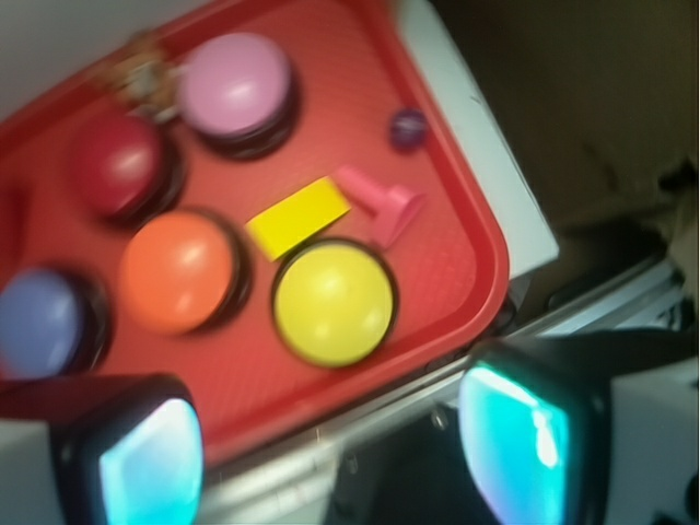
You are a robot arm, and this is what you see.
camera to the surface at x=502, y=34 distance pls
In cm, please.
26.1 centimetres

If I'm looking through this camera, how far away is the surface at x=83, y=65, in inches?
11.0 inches

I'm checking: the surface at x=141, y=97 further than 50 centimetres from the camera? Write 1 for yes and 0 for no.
0

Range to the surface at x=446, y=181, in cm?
25.3 centimetres

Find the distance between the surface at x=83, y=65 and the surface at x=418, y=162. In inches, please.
11.2 inches

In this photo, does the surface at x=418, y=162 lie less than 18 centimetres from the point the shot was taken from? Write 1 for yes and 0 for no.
0

